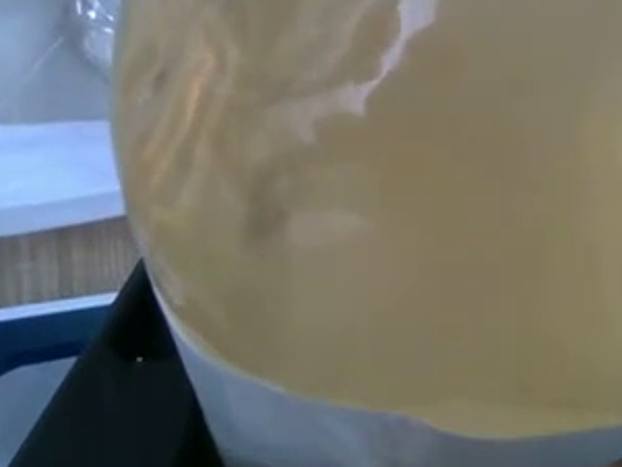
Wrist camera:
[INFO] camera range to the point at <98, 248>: 233 millimeters.
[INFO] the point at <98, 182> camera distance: 178 millimeters.
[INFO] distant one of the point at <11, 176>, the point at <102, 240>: The point at <102, 240>.
